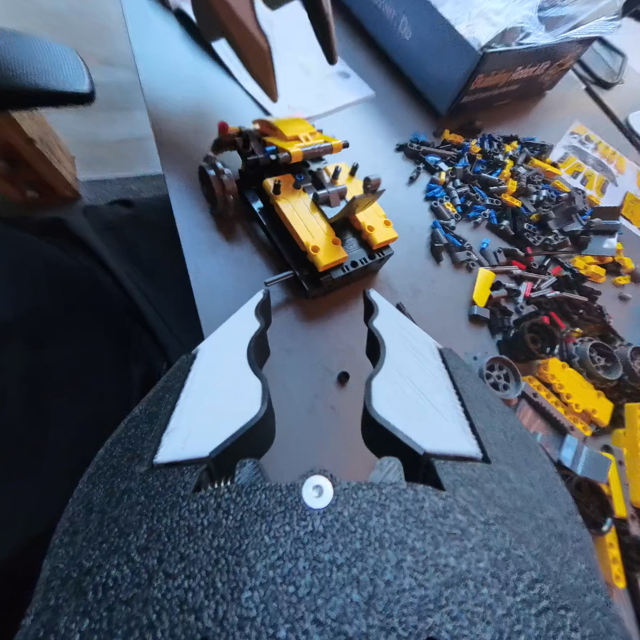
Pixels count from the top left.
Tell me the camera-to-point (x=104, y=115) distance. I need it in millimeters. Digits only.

1044

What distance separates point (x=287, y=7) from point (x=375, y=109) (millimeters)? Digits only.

164

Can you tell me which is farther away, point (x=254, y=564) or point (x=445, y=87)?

point (x=445, y=87)

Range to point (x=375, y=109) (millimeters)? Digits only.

283

